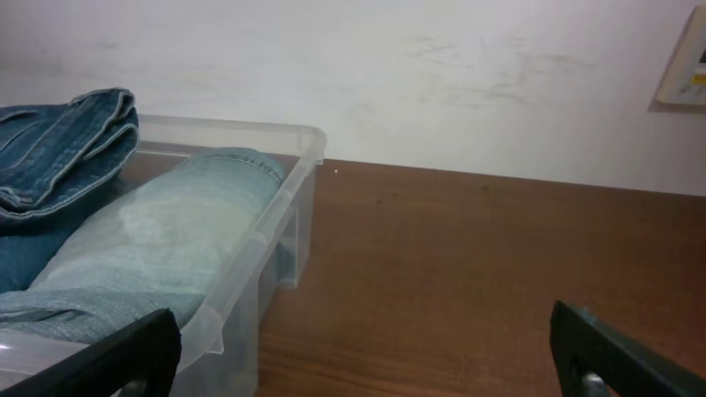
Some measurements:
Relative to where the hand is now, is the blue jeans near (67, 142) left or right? left
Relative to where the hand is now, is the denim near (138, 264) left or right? left
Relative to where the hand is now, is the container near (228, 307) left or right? left
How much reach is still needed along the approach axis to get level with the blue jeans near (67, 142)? 21.2 centimetres
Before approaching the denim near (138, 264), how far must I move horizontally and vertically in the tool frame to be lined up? 13.6 centimetres to the left, 6.3 centimetres down
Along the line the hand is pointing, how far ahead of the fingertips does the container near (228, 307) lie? 5.3 centimetres
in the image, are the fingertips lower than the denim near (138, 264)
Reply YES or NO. YES
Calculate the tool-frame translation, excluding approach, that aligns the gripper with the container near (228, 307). 5.4 centimetres to the left, 4.0 centimetres down
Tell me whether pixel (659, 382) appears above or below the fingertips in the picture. below
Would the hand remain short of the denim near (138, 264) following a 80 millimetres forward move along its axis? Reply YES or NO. YES
